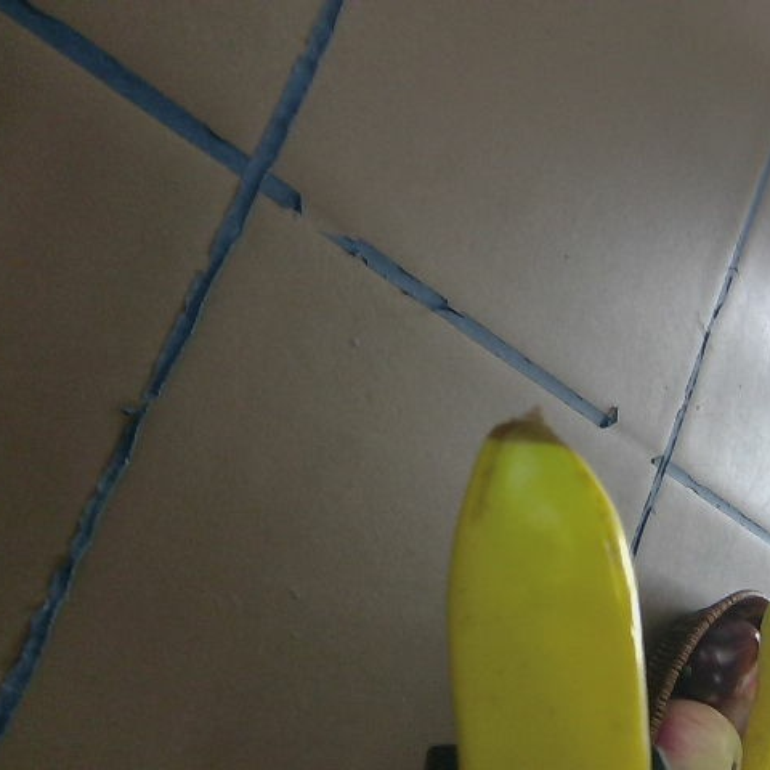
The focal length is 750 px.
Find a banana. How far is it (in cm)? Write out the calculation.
Position in the image: (544, 608)
Opposite edges: (449, 604), (635, 590)
Size in pixels = √((635 - 449)² + (604 - 590)²) = 187 px
Real size ≈ 3.3 cm
Depth = focal length × real size / size in pixels = 750 × 3.3 / 187 = 13.2 cm
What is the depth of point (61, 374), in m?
0.280
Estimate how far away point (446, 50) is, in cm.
38.2
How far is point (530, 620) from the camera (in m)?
0.122
